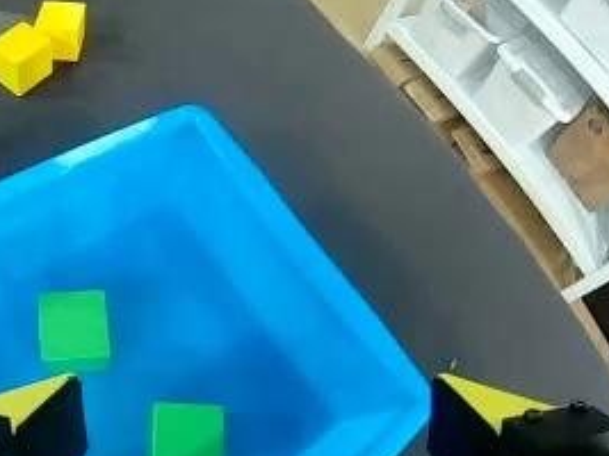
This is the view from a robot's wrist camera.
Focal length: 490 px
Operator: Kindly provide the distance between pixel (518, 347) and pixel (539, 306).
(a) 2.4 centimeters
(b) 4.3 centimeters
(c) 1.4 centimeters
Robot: b
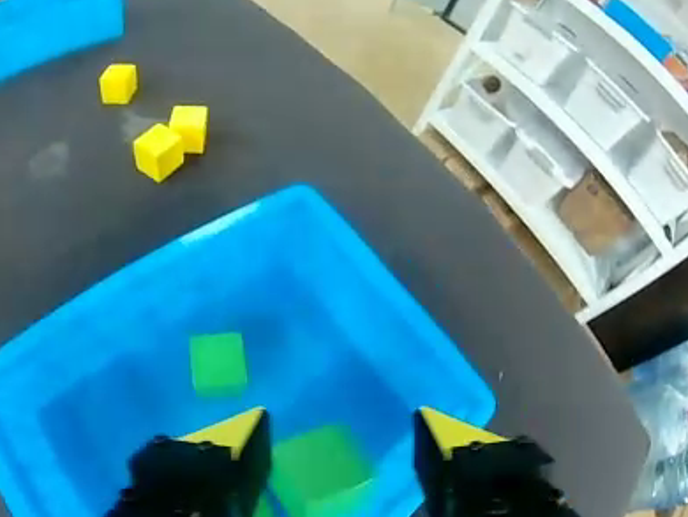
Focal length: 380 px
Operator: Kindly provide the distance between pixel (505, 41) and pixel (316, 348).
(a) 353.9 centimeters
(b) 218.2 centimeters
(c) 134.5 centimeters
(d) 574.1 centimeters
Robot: c
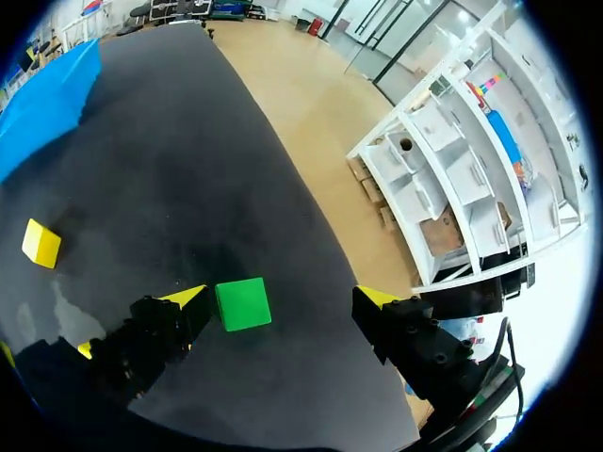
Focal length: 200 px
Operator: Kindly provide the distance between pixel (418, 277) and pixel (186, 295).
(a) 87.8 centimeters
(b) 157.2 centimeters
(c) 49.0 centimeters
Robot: b
